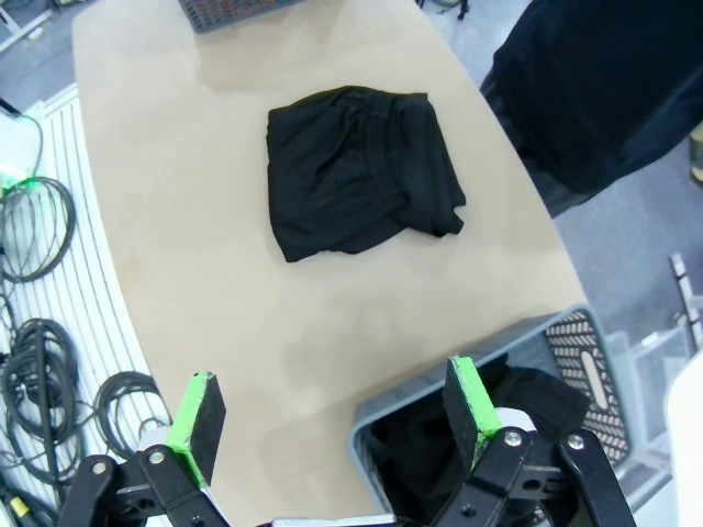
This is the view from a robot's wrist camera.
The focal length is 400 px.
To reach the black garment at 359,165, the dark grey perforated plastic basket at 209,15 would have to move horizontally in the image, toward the right.
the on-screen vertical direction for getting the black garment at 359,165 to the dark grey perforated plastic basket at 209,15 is up
